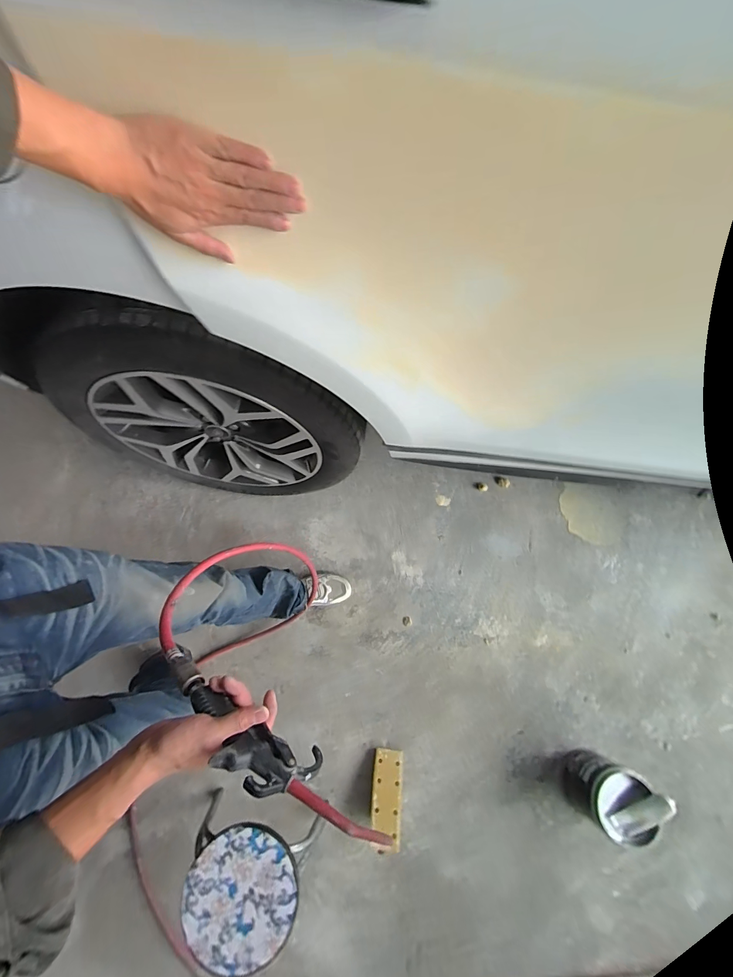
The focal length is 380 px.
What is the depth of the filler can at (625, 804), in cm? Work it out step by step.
Edge pixels: (560, 756), (660, 834)
Physical span ≈ 29.3 cm
Span in pixels = √((660 - 560)² + (834 - 756)²) = 127 px
Depth = focal length · physical span / span in pixels = 380 · 29.3 / 127 = 87.7 cm
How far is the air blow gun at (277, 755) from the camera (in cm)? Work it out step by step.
Edge pixels: (174, 677), (392, 841)
Physical span ≈ 28.6 cm
Span in pixels = √((392 - 174)² + (841 - 677)²) = 273 px
Depth = focal length · physical span / span in pixels = 380 · 28.6 / 273 = 39.8 cm
